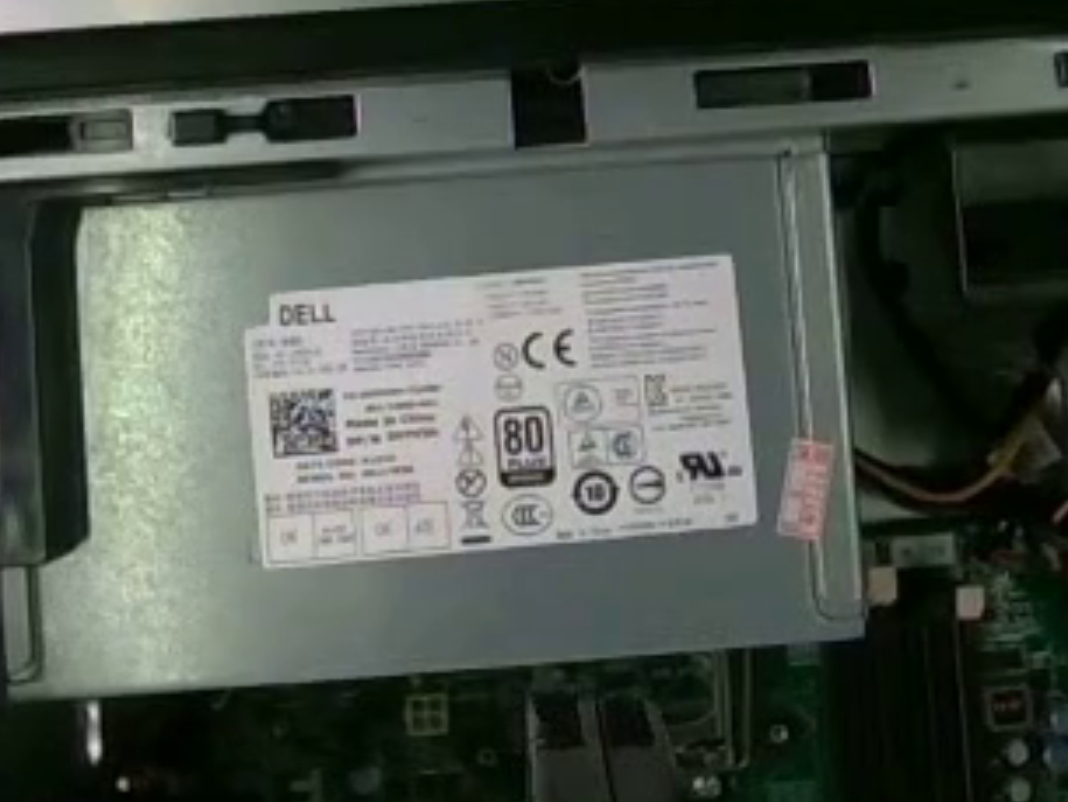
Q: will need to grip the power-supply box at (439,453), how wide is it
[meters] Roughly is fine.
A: about 0.08m
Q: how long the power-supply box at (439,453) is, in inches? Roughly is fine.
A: about 5in
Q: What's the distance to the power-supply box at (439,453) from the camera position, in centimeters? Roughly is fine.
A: about 22cm
